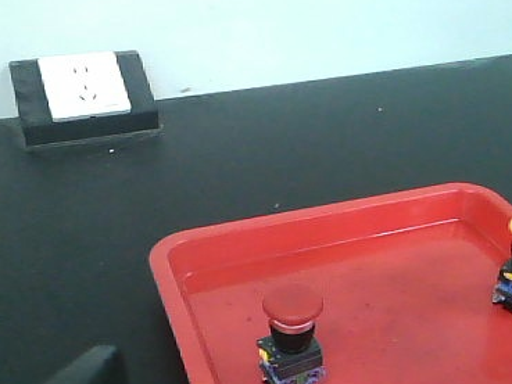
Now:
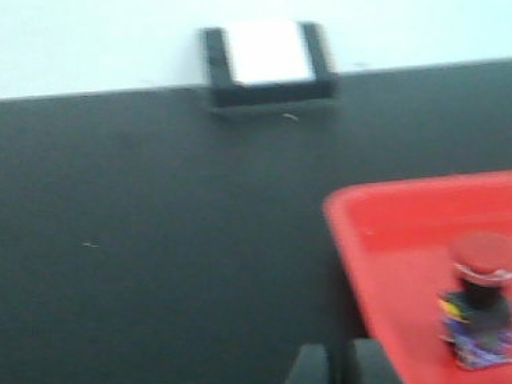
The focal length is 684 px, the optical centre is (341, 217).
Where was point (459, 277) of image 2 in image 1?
[271, 325]
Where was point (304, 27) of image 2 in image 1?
[120, 57]
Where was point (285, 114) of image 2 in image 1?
[105, 148]
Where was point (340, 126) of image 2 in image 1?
[162, 160]
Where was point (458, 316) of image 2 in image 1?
[268, 362]
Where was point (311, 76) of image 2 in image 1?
[129, 108]
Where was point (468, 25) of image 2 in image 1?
[284, 50]
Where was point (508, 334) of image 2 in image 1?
[316, 369]
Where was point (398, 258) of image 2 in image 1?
[219, 299]
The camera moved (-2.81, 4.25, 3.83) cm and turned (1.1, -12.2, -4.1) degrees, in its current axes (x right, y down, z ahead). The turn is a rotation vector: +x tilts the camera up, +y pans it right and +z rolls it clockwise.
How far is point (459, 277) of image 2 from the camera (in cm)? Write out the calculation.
Same point in image 1: (271, 325)
Lens distortion: small
Without the rotation = (271, 325) rotated by (-1.1, 12.2, 4.1) degrees = (409, 338)
Shift in y = 338 - 277 = 61 px
Pixels from centre = 338 - 217 = 121 px
Depth = (focal length * move down - pixels from centre * move ahead) / shift = (684 * 4.25 - 121 * 3.83) / 61 = (2907 - 463.43) / 61 = 2443.57 / 61 = 40.1 cm
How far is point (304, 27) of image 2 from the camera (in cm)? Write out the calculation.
Same point in image 1: (120, 57)
Lens distortion: small
Without the rotation = (120, 57) rotated by (-1.1, 12.2, 4.1) degrees = (284, 68)
Shift in y = 68 - 27 = 41 px
Pixels from centre = 68 - 217 = -149 px
Depth = (focal length * move down - pixels from centre * move ahead) / shift = (684 * 4.25 - (-149) * 3.83) / 41 = (2907 - (-570.67)) / 41 = 3477.67 / 41 = 84.8 cm
